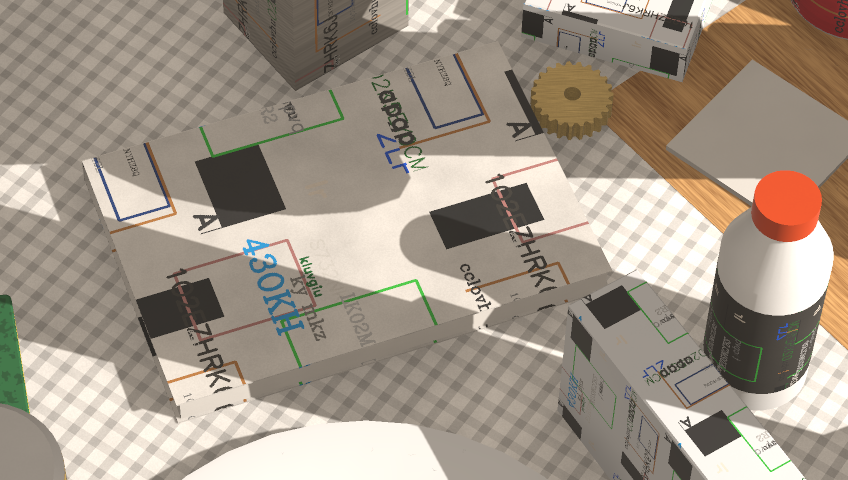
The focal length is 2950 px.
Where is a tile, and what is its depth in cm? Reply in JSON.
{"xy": [762, 134], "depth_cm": 149.5}
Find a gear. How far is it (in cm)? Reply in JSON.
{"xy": [571, 100], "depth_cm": 150.9}
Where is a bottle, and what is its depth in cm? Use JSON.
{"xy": [770, 291], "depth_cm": 132.5}
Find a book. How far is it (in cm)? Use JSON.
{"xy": [342, 229], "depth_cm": 144.1}
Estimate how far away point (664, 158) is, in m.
1.49
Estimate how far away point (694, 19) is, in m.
1.50
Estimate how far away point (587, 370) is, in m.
1.34
